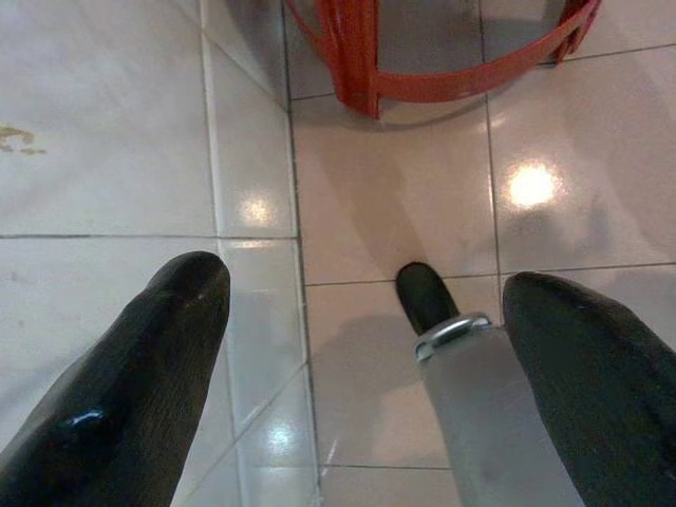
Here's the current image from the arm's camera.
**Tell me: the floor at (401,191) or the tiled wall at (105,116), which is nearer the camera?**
The tiled wall

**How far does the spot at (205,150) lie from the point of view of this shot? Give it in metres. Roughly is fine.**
About 0.38 metres

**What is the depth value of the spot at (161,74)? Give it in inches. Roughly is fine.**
About 13 inches

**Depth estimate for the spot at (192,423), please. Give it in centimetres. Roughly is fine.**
About 8 centimetres

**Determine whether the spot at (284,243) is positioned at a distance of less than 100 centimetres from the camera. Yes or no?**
Yes

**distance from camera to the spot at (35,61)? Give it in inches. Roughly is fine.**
About 8 inches

